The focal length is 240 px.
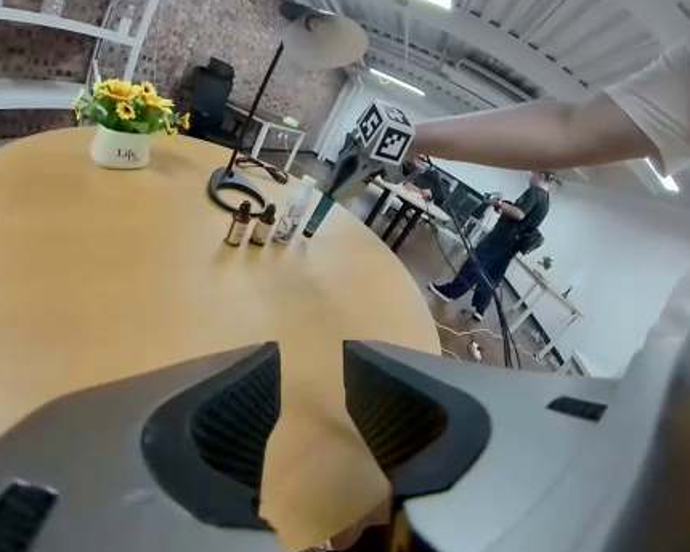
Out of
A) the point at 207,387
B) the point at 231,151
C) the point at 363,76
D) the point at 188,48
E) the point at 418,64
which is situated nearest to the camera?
the point at 207,387

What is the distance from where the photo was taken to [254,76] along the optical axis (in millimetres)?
2314

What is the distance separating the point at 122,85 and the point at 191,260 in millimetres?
378

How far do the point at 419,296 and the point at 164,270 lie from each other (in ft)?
1.792

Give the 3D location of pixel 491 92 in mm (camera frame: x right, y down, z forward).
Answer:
(2211, -2423, 2593)

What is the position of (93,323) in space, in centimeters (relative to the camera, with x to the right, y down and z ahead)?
(-23.8, 6.3, 16.7)

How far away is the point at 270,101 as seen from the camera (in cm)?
296.0

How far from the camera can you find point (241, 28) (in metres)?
1.597

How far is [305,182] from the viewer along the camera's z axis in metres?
0.407

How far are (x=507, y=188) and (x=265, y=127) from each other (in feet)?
15.962

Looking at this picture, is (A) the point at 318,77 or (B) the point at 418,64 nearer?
(B) the point at 418,64

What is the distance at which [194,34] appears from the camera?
1.244m

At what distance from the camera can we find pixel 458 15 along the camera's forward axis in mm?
1612

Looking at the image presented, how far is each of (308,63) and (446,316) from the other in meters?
2.553

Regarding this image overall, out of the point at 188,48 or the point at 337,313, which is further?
the point at 188,48

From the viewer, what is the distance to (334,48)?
12.56 inches

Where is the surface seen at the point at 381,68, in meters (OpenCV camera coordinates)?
(0.939, -4.288, 3.948)

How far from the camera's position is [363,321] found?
16.54 inches

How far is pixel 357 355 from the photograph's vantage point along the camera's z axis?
4.39 inches

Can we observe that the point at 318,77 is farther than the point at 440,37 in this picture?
Yes

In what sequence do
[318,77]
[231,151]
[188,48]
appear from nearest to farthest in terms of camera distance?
1. [231,151]
2. [188,48]
3. [318,77]

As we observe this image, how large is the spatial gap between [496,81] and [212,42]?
365.5cm

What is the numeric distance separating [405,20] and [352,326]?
12.628ft
